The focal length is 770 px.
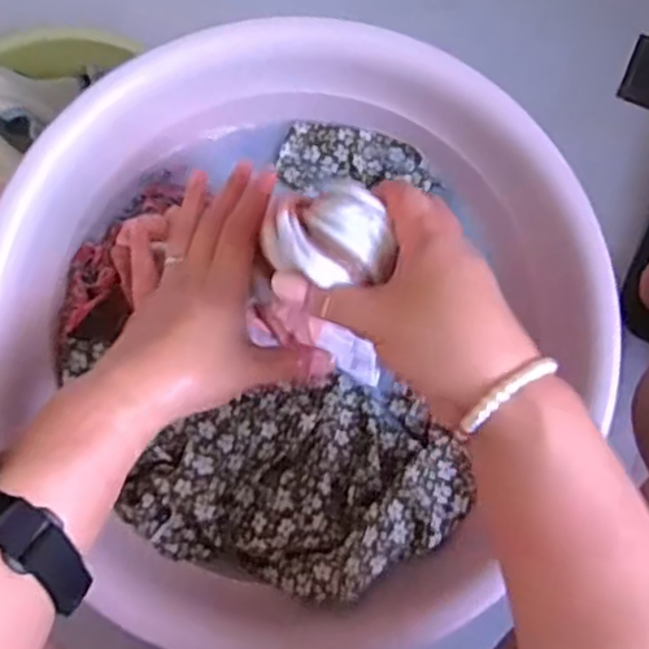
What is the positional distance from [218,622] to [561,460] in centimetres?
30.1

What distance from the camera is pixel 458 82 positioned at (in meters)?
0.522

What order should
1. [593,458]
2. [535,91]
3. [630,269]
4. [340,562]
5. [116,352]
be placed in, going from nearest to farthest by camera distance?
[593,458], [116,352], [340,562], [630,269], [535,91]

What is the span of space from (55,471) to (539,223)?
1.102ft

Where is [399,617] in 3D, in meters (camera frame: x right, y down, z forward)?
(0.048, 0.185, 0.521)

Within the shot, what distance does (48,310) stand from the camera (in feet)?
1.739

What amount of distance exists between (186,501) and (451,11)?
85.8 centimetres

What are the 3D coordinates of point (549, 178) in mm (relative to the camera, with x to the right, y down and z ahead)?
(149, -97, 502)

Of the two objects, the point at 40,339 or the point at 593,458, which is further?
the point at 40,339

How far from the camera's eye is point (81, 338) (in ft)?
1.721

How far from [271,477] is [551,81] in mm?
774

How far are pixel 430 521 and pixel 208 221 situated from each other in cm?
23.6

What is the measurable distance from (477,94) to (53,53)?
1.714 feet

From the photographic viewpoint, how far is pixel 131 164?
543mm

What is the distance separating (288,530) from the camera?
1.652ft

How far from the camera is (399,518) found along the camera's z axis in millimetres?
506

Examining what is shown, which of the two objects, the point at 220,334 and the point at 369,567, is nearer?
the point at 220,334

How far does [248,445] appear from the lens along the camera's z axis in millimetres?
519

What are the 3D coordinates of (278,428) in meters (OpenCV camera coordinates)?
(-0.030, 0.067, 0.523)

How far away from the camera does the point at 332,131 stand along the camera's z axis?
581mm

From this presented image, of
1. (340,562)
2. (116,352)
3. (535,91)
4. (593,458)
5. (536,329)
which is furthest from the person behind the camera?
(535,91)

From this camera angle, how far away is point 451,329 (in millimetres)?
343
